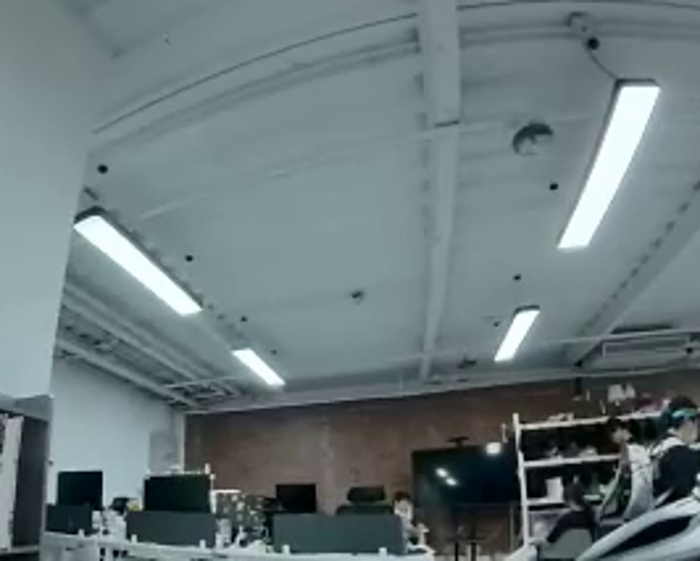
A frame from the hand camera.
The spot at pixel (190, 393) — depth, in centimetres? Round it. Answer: 512 centimetres, roughly.
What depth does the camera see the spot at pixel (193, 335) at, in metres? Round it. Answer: Roughly 4.15 metres from the viewpoint.
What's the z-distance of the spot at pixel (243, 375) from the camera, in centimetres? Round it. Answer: Roughly 508 centimetres from the viewpoint.
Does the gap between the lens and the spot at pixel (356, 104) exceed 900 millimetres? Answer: Yes.
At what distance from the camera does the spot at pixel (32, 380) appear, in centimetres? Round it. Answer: It's 73 centimetres away.
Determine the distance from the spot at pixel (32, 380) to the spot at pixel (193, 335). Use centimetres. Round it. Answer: They're about 357 centimetres apart.
